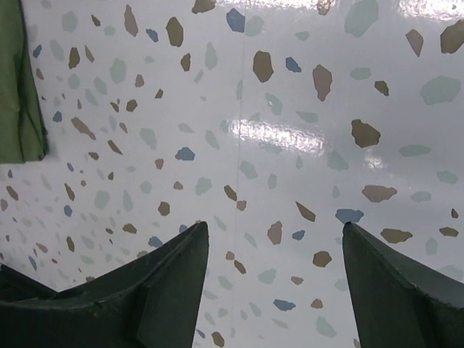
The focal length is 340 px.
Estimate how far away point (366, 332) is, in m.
0.11
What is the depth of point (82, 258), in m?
0.39
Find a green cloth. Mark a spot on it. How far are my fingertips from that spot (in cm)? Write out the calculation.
Where the fingertips would meet: at (274, 230), depth ≈ 14.9 cm
Green cloth: at (19, 131), depth ≈ 33.3 cm
Ahead = object depth - fingertip depth = 33.3 - 14.9 = 18.4 cm
Right of the fingertips ≈ -25.4 cm
Down from the fingertips ≈ -7.4 cm
Straight-line distance = √(ahead² + right² + down²) = √(18.4² + (-25.4)² + (-7.4)²) = 32.2 cm
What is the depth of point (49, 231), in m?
0.40
